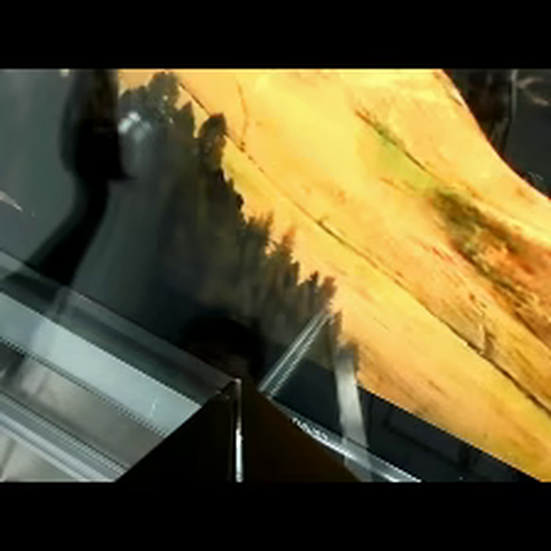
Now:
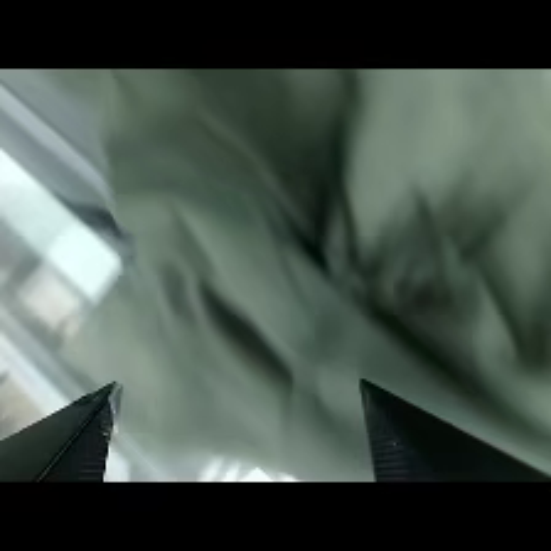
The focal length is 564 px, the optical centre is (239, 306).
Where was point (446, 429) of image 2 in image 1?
on the gripper
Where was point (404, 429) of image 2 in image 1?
on the gripper
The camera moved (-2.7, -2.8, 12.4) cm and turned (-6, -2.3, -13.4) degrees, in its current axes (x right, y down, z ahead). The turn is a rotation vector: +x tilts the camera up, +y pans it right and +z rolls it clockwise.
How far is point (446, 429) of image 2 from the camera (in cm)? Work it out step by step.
In image 1: it moves with the camera, so can't triangulate
Depth by eye ≈ 15.3 cm
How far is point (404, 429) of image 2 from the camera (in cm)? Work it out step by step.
In image 1: it moves with the camera, so can't triangulate
Depth by eye ≈ 15.6 cm
